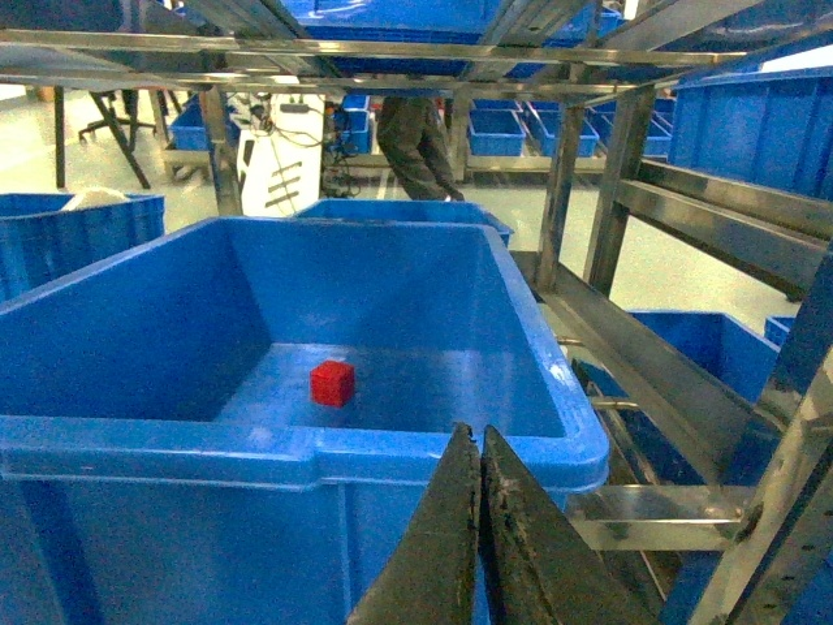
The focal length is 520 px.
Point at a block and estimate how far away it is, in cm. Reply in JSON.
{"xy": [332, 380], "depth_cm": 54.4}
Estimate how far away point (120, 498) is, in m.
0.23
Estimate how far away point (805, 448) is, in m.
0.40
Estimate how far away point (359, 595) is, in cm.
24.5
